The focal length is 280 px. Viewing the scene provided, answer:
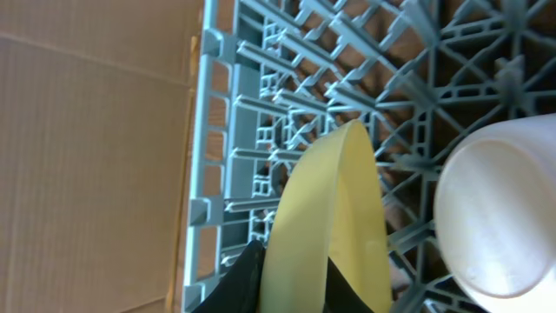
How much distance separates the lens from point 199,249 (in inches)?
12.45

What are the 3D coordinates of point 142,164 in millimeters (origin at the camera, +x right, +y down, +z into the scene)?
(-219, 13, 450)

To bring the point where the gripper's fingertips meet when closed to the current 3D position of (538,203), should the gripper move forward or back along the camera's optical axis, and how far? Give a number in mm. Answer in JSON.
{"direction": "forward", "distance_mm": 25}

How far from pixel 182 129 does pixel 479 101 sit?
429 mm

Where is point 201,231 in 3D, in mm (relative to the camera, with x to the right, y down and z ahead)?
(-88, 84, 316)

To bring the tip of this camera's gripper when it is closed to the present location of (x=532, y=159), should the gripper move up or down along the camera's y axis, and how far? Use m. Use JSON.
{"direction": "up", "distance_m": 0.032}

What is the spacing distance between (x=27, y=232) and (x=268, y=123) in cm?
33.0

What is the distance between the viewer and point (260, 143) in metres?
0.360

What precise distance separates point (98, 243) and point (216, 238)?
21.0 centimetres

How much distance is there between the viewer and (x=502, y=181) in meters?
0.132

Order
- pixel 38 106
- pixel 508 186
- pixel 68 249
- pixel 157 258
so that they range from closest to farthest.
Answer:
pixel 508 186 → pixel 38 106 → pixel 68 249 → pixel 157 258

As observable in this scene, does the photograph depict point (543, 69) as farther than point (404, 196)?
No

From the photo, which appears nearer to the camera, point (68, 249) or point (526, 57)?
point (526, 57)

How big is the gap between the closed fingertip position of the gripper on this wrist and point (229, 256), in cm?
26.6

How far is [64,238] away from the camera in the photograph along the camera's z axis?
377 millimetres

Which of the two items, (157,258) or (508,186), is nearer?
(508,186)

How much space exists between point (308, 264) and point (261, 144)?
0.292 meters

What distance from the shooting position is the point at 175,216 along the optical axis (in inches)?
19.68

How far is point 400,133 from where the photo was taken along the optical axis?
254 millimetres

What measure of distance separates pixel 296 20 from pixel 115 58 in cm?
27.0

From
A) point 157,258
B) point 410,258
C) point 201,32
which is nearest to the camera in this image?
point 410,258

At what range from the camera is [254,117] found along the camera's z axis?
35.9 centimetres

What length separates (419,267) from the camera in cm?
23.2

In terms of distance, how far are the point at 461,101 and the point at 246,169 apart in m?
0.232

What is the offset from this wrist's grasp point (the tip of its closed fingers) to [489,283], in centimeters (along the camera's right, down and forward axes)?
(10.1, 2.6, 3.7)

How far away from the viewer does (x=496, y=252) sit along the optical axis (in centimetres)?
13.1

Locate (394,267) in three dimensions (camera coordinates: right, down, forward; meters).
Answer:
(0.099, 0.096, 0.242)
